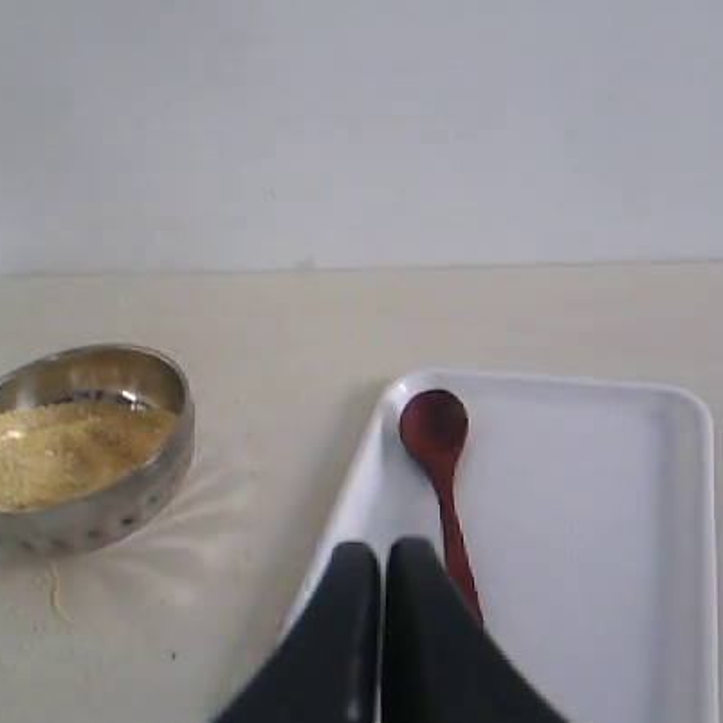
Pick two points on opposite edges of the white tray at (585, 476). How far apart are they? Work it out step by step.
Physical span ≈ 20.9 cm
Edge pixels: (354, 460), (714, 611)
Apparent span = √((714 − 354)² + (611 − 460)²) = 390 px
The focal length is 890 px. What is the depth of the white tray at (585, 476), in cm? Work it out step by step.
Depth = focal length × physical span ÷ apparent span = 890 × 20.9 ÷ 390 = 47.7 cm
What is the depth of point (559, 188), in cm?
63.5
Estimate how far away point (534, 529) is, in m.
0.48
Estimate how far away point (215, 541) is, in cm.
50.1
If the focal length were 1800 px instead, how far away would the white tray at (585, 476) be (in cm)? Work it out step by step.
Depth = focal length × physical span ÷ apparent span = 1800 × 20.9 ÷ 390 = 96.5 cm
